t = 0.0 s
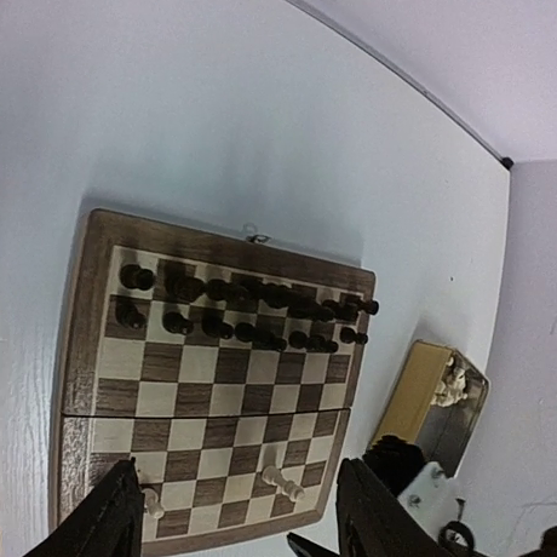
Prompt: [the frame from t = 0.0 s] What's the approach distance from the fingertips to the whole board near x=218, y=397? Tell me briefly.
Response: I'd say 185 millimeters.

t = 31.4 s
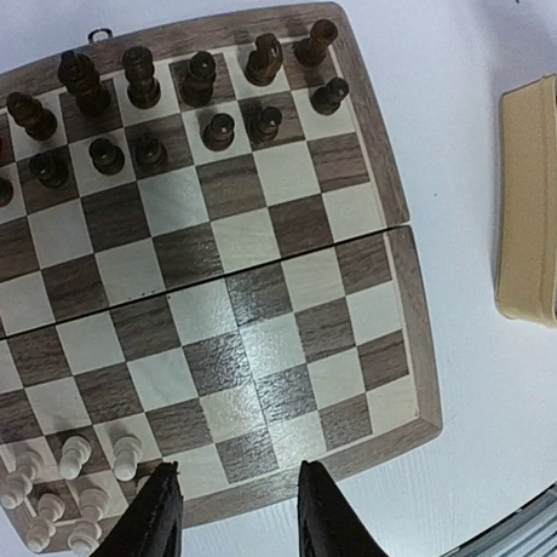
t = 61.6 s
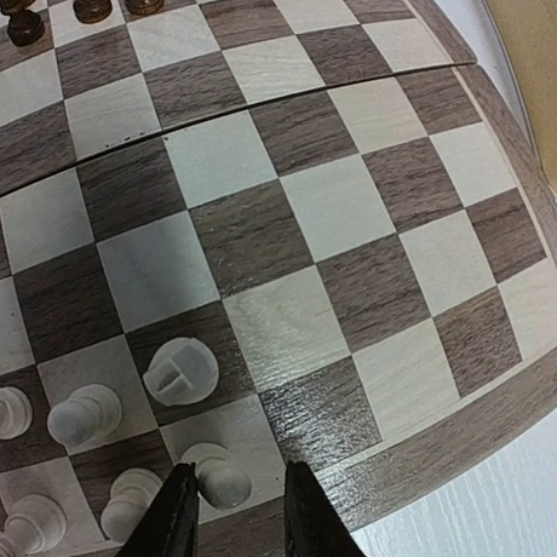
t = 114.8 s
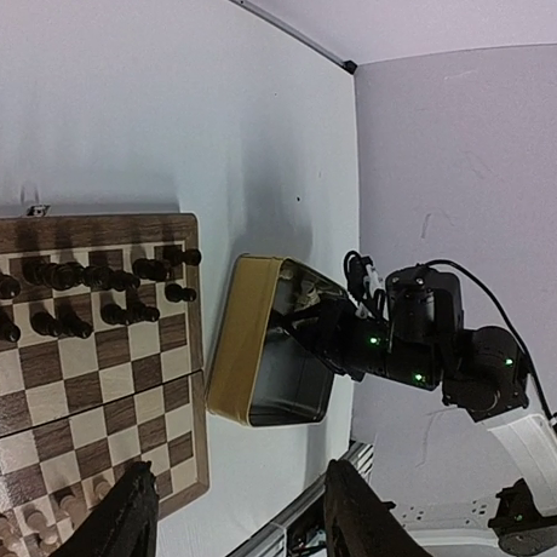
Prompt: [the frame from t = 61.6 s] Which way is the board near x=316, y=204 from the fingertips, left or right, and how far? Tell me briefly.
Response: Close to 23 millimeters right.

